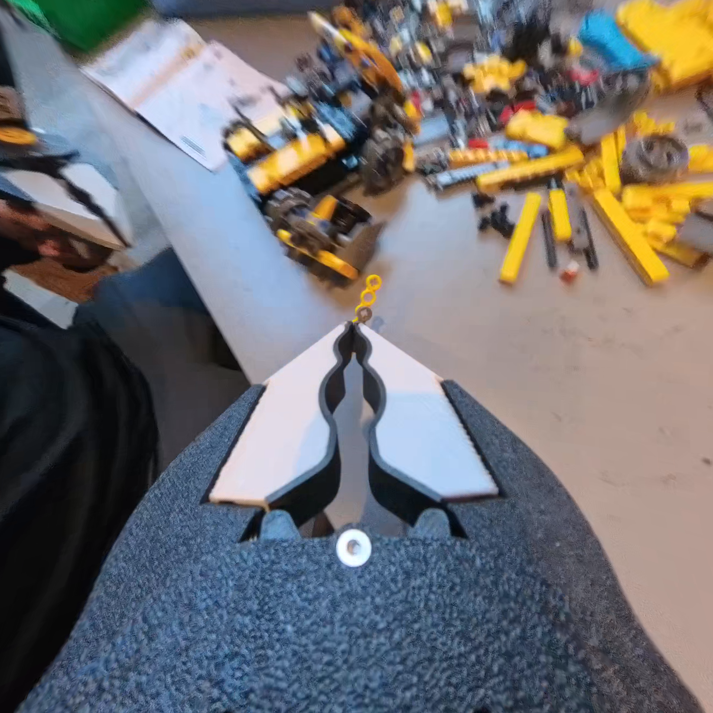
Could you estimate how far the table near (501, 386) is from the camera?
17.5 cm
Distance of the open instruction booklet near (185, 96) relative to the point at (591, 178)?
41.8 cm
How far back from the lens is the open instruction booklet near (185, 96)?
34.1 cm
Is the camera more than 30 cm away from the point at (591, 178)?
no
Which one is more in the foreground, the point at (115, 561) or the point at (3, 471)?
the point at (115, 561)
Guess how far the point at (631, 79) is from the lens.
19.4 cm
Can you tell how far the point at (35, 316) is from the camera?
41.4 cm
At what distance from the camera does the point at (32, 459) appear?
22.8 cm
